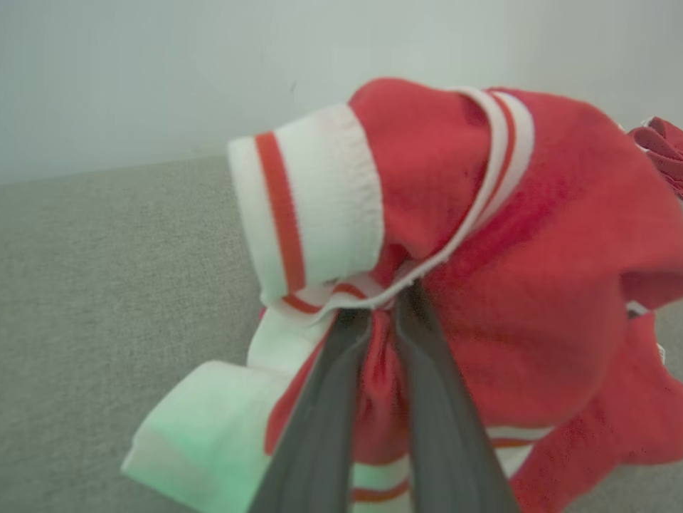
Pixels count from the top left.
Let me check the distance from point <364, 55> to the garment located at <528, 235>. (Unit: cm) Straight line: 43.2 cm.
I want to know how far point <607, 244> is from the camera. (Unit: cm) Approximately 8.1 cm.
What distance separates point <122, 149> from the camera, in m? The camera is 0.411 m from point <122, 149>.
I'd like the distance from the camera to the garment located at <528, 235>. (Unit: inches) Roughly 3.5 in.
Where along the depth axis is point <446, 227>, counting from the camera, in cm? 8.4 cm, roughly.
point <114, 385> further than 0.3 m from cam no
